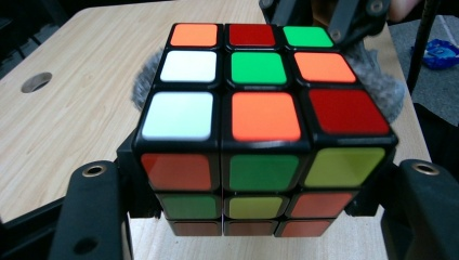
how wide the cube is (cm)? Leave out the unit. 6.3
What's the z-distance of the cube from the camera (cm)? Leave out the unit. 6.3
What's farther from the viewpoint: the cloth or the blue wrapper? blue wrapper
